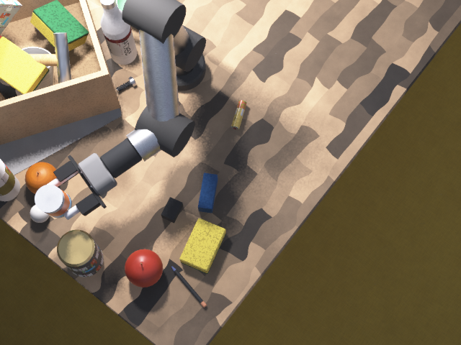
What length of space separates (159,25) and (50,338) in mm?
1288

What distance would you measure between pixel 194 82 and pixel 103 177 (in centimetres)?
34.7

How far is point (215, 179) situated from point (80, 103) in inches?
12.89

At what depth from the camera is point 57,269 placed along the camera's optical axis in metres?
2.416

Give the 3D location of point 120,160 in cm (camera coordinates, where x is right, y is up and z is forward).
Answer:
(-21.0, 2.3, 149.5)

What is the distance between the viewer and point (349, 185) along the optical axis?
8.179 ft

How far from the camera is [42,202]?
1446mm

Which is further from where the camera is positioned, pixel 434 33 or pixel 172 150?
pixel 434 33

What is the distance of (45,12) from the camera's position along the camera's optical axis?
1679mm

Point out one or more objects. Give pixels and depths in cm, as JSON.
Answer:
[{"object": "can", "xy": [80, 253], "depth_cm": 150.9}, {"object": "sponge", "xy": [57, 23], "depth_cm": 167.6}]

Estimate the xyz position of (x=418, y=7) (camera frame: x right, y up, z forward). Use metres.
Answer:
(0.434, 0.381, 1.801)

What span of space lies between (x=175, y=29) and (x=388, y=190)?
124.4 centimetres

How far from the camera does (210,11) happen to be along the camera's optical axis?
1805 mm

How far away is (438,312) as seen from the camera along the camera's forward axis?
7.738 feet

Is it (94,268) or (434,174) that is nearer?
(94,268)

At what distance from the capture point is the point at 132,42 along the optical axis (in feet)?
5.592

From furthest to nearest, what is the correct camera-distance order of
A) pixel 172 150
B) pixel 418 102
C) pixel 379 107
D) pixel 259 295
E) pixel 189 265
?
pixel 418 102
pixel 259 295
pixel 379 107
pixel 189 265
pixel 172 150

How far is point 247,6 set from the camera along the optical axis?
1.808m
